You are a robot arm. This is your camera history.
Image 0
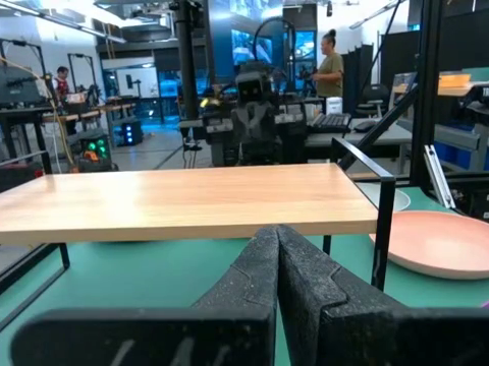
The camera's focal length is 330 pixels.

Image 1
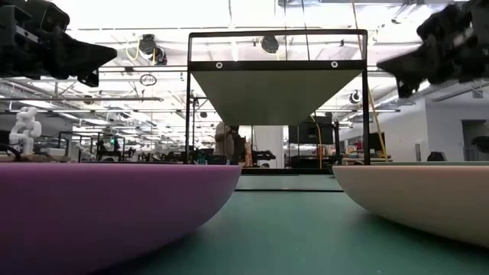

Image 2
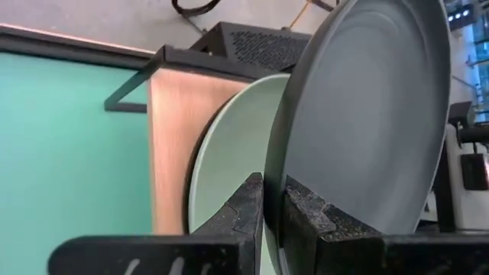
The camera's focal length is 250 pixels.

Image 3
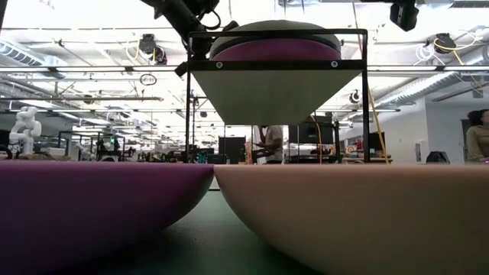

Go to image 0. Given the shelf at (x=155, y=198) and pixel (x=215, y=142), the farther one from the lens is pixel (x=215, y=142).
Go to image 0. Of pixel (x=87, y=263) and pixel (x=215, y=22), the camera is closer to pixel (x=87, y=263).
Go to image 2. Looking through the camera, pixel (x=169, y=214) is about 166 mm away.
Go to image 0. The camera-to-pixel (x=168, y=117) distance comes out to 4622 mm.
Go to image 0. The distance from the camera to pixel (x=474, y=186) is 716 mm.
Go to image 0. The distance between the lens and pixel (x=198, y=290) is 421 mm.
